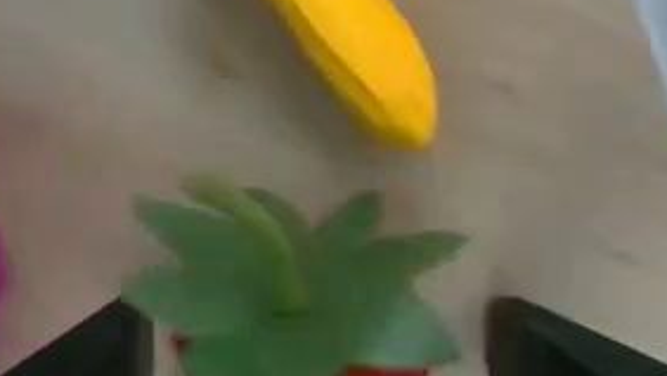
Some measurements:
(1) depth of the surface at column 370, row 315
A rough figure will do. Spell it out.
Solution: Eleven centimetres.
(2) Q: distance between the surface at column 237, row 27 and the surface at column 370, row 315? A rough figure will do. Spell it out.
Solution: Five centimetres.
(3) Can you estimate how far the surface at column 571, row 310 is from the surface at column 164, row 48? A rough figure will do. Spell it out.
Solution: Seven centimetres.
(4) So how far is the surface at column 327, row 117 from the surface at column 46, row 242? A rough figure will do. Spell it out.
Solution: Five centimetres.
